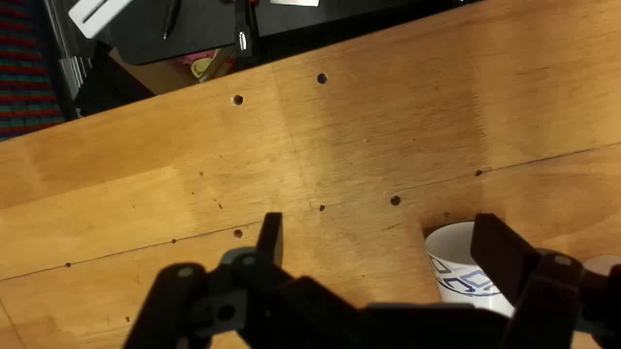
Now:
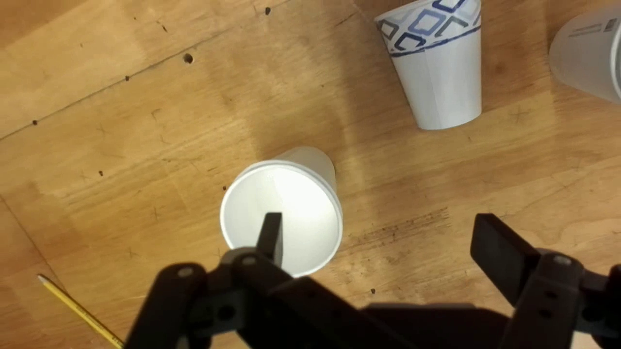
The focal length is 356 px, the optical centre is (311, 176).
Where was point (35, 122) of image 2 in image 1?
[68, 264]
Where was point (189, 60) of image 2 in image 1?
[239, 235]
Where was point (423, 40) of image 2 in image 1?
[472, 289]
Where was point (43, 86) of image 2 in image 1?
[86, 234]
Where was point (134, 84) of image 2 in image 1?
[179, 247]
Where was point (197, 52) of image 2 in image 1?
[248, 230]
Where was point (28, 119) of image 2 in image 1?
[61, 261]
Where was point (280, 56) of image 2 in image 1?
[327, 246]
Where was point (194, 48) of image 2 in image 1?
[246, 226]
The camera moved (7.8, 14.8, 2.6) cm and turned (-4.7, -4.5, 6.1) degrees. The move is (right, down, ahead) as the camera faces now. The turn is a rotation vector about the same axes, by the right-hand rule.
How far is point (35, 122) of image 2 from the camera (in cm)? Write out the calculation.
Same point in image 1: (68, 264)
Lens distortion: small
Corrected for the turn = (68, 264) rotated by (4.7, 4.5, -6.1) degrees = (119, 252)
Disparity in y = 252 − 122 = 130 px
Pixels from centre = 252 − 176 = 76 px
Depth = (focal length × move down − pixels from centre × move ahead) / disparity = (356 × 14.8 − 76 × 2.6) / 130 = (5268.8 − 197.6) / 130 = 5071.2 / 130 = 39.0 cm
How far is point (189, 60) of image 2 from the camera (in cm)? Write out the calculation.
Same point in image 1: (239, 235)
Lens distortion: small
Corrected for the turn = (239, 235) rotated by (4.7, 4.5, -6.1) degrees = (273, 211)
Disparity in y = 211 − 60 = 151 px
Pixels from centre = 211 − 176 = 35 px
Depth = (focal length × move down − pixels from centre × move ahead) / disparity = (356 × 14.8 − 35 × 2.6) / 151 = (5268.8 − 91) / 151 = 5177.8 / 151 = 34.3 cm
